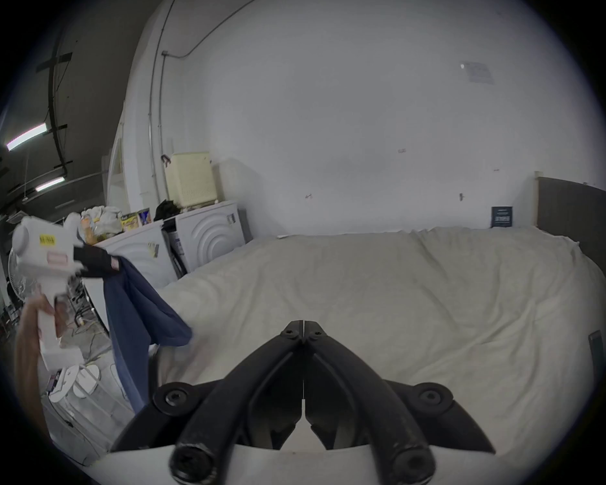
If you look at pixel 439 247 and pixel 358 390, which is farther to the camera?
pixel 439 247

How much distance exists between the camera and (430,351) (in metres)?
0.249

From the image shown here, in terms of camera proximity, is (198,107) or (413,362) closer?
(413,362)

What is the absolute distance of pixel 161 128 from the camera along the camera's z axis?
140.7 cm

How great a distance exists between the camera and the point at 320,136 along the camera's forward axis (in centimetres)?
106.2

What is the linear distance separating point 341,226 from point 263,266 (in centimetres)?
61.9

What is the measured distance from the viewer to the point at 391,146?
888 millimetres

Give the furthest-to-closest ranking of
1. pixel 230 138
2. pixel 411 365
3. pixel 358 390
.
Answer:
pixel 230 138 > pixel 411 365 > pixel 358 390

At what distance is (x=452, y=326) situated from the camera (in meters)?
0.278

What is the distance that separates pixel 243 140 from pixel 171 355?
1541mm

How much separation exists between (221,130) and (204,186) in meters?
0.583

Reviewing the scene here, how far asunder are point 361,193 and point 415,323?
88.7 centimetres

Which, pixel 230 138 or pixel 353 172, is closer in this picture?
pixel 353 172

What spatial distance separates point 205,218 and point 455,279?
53.95 inches

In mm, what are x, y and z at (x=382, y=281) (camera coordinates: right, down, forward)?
(237, 118, 511)

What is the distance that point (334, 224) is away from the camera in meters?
1.219

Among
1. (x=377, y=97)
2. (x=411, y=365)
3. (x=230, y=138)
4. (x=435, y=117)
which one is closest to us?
(x=411, y=365)

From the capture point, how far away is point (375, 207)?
105.3cm

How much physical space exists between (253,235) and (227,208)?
1.232 ft

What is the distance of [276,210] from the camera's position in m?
1.416

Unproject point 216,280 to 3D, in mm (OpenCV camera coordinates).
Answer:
(-380, 168, 742)

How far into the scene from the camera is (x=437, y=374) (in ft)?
0.655

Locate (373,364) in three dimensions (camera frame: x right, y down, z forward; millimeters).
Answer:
(127, 219, 267)
